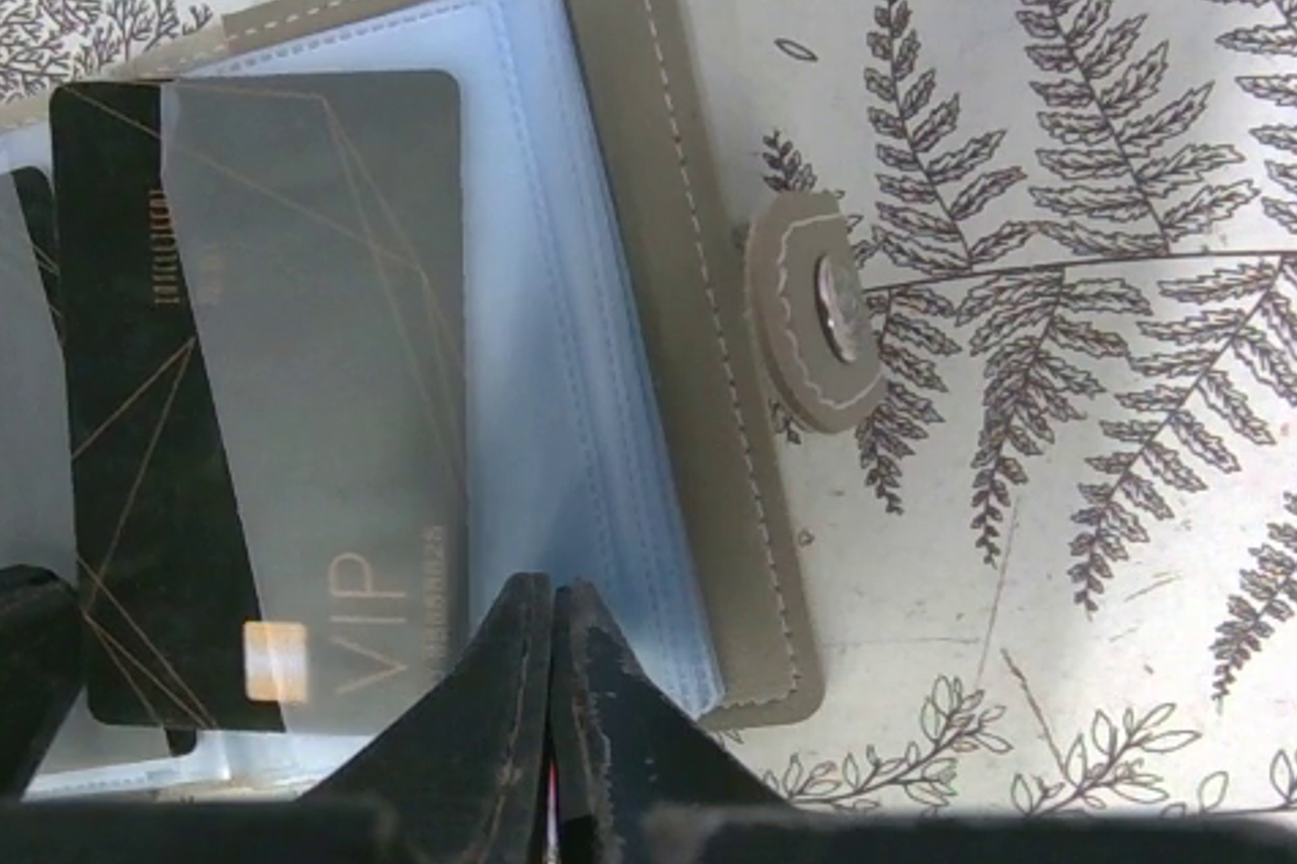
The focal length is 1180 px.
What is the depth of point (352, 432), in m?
0.148
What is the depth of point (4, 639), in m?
0.149
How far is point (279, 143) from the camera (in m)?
0.145
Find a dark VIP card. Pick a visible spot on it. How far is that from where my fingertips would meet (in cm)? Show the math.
Where the fingertips would meet: pixel (555, 608), depth ≈ 14.9 cm
Dark VIP card: pixel (257, 265), depth ≈ 14.7 cm
Forward = object depth − fingertip depth = 14.7 − 14.9 = -0.2 cm
Right of the fingertips ≈ -3.7 cm
Down from the fingertips ≈ -4.3 cm
Distance = √(forward² + right² + down²) = √((-0.2)² + (-3.7)² + (-4.3)²) = 5.7 cm
